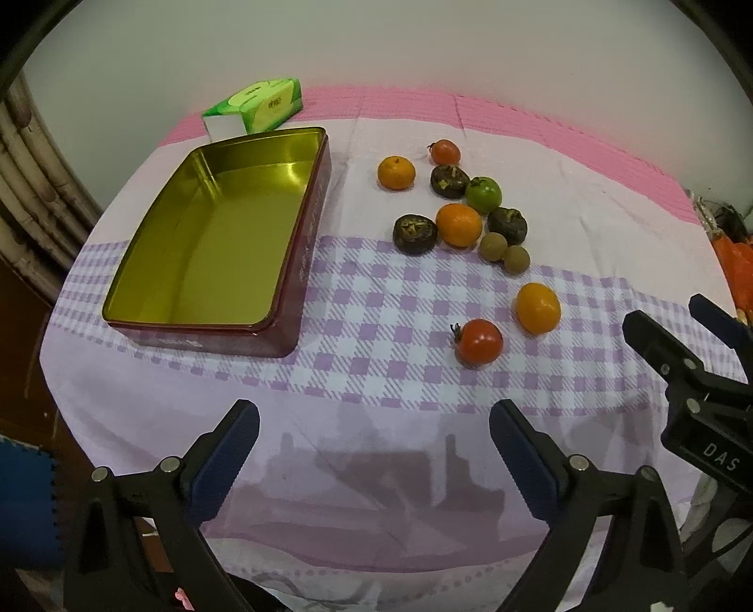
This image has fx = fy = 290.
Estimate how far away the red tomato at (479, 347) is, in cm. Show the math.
Actual size ≈ 3.2 cm
Opposite edges: (472, 319), (484, 365)
Size in pixels = √((484 − 472)² + (365 − 319)²) = 48 px
Distance from the camera = focal length × actual size ÷ size in pixels = 290 × 3.2 ÷ 48 = 19.3 cm
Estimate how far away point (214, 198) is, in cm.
27.9
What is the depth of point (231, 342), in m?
0.17
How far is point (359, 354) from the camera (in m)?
0.20
